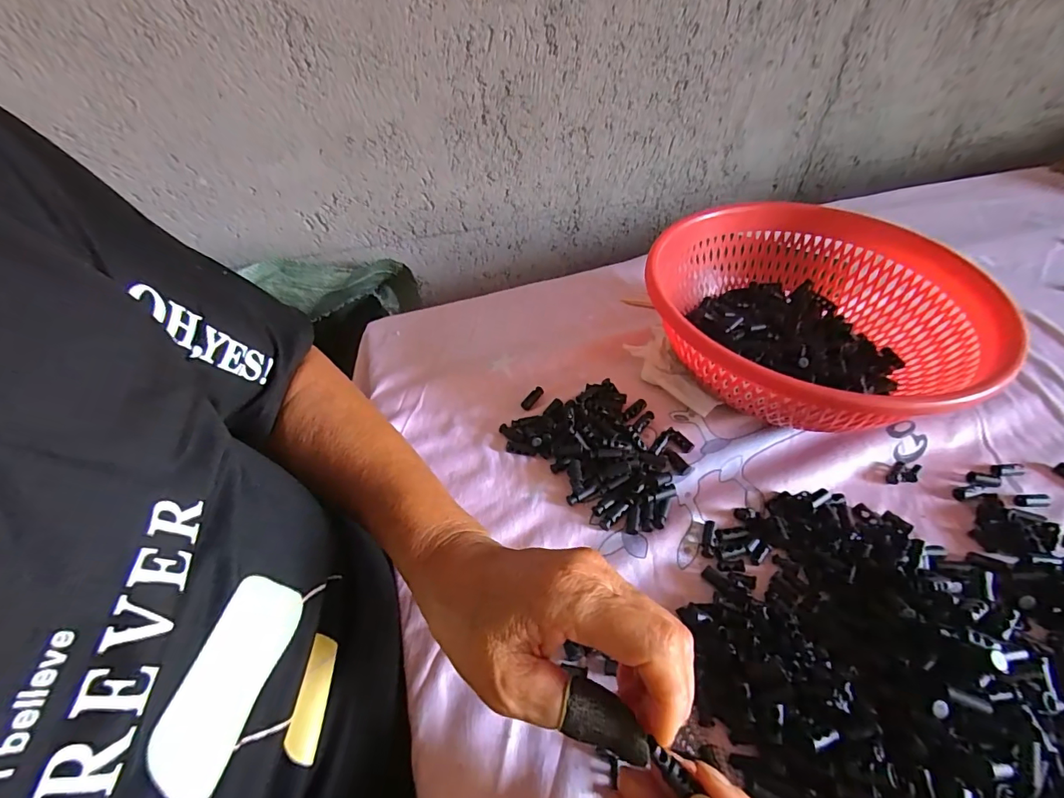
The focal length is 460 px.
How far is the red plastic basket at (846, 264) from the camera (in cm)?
39.8
